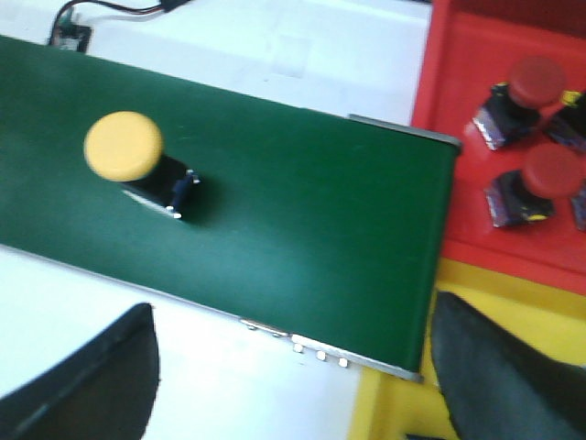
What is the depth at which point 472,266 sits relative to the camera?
322 millimetres

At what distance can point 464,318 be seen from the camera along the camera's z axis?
0.097 meters

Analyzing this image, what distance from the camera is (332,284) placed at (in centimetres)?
28.4

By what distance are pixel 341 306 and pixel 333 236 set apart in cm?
4.4

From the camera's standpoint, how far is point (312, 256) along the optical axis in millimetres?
289

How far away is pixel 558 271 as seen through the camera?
1.043ft

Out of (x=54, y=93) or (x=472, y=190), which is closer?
(x=54, y=93)

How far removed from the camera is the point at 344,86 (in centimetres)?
40.1

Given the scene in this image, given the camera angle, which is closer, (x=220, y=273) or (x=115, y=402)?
(x=115, y=402)

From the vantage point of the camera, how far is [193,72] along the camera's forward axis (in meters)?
0.408

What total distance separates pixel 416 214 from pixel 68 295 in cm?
27.0

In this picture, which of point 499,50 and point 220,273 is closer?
point 220,273

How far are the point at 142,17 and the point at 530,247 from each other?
1.292ft

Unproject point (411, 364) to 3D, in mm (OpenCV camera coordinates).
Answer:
(72, 92, 269)

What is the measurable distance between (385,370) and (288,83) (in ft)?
0.833

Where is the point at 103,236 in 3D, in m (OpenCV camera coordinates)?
(-0.121, 0.018, 0.294)

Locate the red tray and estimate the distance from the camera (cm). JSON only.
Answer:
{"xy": [469, 183], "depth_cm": 37.1}

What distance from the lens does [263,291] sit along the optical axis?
28.3cm

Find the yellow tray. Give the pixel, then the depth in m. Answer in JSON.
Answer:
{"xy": [412, 403], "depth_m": 0.325}
